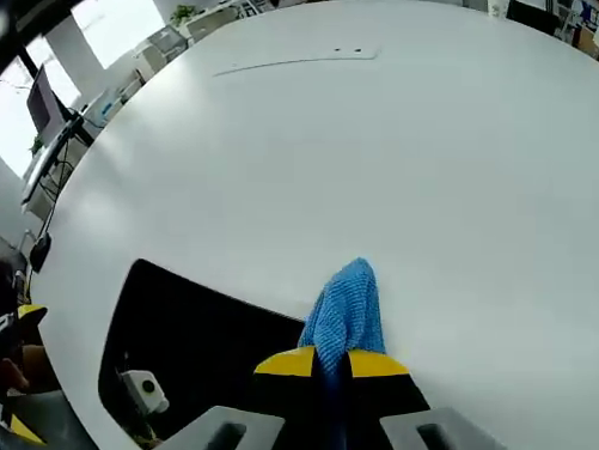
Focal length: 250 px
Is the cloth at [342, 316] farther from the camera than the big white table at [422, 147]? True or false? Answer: False.
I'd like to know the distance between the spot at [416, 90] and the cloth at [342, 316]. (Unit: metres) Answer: 0.259 m.
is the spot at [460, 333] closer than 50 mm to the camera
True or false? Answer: False.
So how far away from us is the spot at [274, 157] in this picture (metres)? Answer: 0.224 m.
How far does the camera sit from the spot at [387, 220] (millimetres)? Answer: 161 mm.
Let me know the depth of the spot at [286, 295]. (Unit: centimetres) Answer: 15.3 cm.
